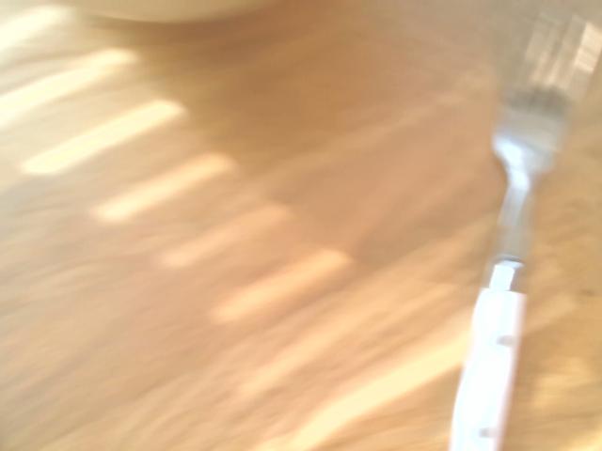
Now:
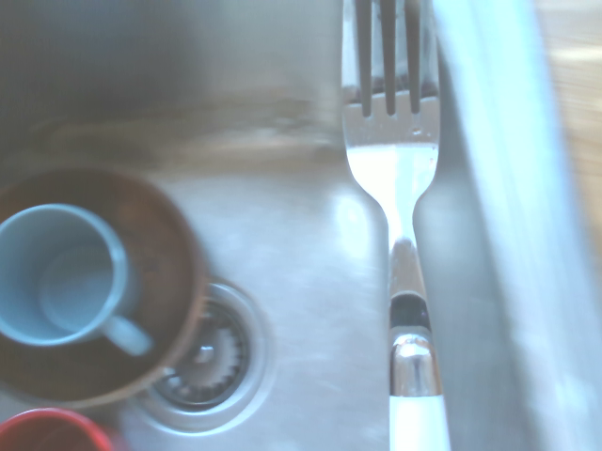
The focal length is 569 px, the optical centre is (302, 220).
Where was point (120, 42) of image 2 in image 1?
out of view
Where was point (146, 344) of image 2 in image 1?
out of view
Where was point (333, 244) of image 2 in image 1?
out of view
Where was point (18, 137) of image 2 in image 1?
out of view
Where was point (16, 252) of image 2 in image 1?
out of view
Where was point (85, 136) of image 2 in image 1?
out of view
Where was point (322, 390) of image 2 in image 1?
out of view
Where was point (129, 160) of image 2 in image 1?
out of view
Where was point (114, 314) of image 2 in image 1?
out of view
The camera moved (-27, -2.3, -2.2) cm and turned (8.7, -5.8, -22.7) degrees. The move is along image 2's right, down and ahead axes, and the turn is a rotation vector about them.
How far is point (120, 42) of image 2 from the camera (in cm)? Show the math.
Same point in image 1: out of view, so can't triangulate
Depth ≈ 39.7 cm
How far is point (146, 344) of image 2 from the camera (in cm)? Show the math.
Same point in image 1: out of view, so can't triangulate
Depth ≈ 37.3 cm
